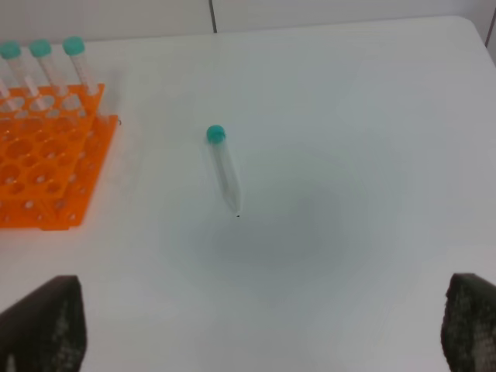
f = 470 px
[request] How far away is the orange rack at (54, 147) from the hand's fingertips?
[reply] That's about 425 millimetres.
